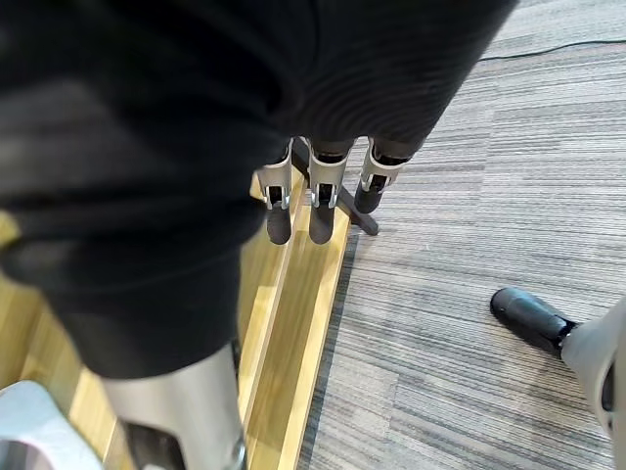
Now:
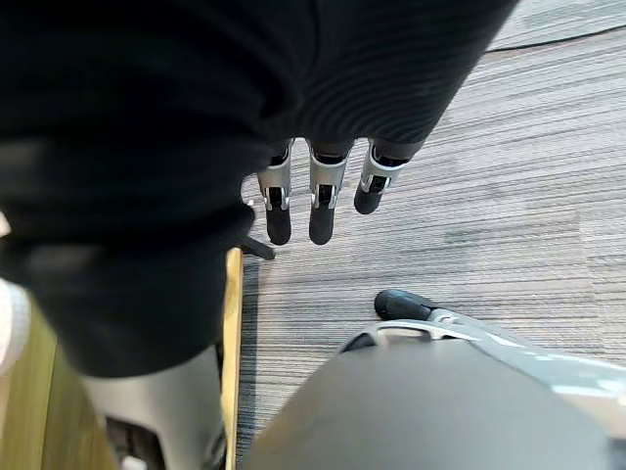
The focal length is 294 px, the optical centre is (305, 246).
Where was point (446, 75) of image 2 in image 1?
on the gripper
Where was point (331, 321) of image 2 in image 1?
[428, 312]
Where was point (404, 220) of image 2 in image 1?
[545, 221]
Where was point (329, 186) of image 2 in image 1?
on the gripper
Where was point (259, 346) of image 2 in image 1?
[344, 318]
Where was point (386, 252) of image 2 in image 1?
[514, 252]
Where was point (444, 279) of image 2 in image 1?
[584, 297]
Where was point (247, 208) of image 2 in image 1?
on the gripper
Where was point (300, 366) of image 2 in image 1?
[385, 349]
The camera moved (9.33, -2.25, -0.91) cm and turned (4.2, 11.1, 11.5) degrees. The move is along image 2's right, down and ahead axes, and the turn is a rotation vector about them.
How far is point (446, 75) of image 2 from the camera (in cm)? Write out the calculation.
In image 1: it moves with the camera, so can't triangulate
Depth by eye ~ 6.3 cm
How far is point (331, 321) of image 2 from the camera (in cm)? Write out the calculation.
In image 1: (428, 312)
Lens distortion: small
Corrected for the turn = (428, 312) rotated by (-4.2, -11.1, -11.5) degrees = (379, 311)
Shift in x = 379 - 331 = 48 px
Pixels from centre = 379 - 305 = 74 px
Depth = (focal length * move right - pixels from centre * move ahead) / shift = (294 * 9.33 - 74 * (-0.91)) / 48 = (2743.02 - (-67.34)) / 48 = 2810.36 / 48 = 58.5 cm
